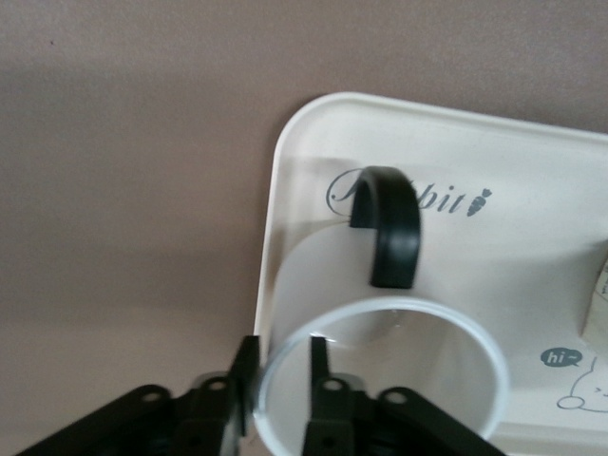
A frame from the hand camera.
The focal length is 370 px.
The black loop handle at pixel (392, 229) lies at roughly 13.1 centimeters from the camera.
Pixel (67, 389) lies at roughly 24.7 centimeters from the camera.
Pixel (405, 434) lies at roughly 10.0 centimeters from the camera.
